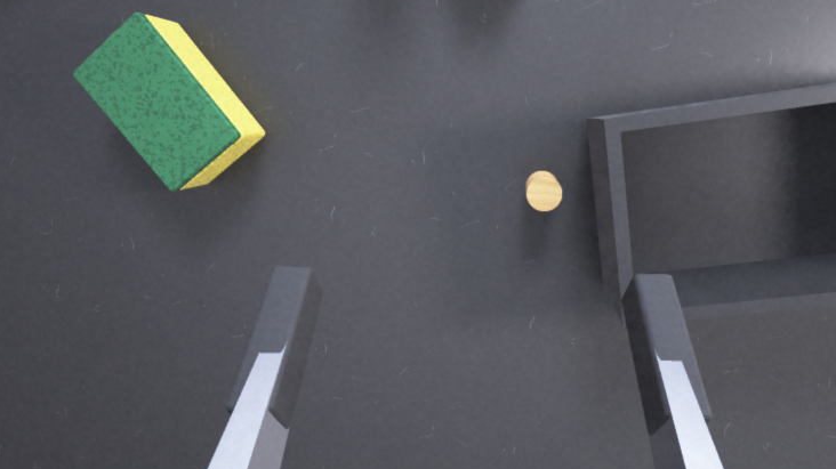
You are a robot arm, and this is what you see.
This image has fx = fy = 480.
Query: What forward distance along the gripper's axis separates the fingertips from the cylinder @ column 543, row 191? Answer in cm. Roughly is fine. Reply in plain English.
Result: The cylinder @ column 543, row 191: 14 cm.
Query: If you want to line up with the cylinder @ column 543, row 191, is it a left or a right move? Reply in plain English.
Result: That's right.
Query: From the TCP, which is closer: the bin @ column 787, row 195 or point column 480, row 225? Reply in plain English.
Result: Nearer: point column 480, row 225
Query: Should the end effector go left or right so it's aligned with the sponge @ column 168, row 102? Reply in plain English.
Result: It's left for the sponge @ column 168, row 102.
